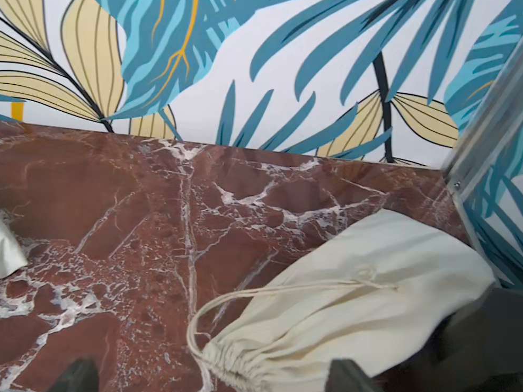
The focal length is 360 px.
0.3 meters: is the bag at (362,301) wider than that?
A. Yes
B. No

B. No

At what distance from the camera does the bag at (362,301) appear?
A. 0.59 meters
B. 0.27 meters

B. 0.27 meters

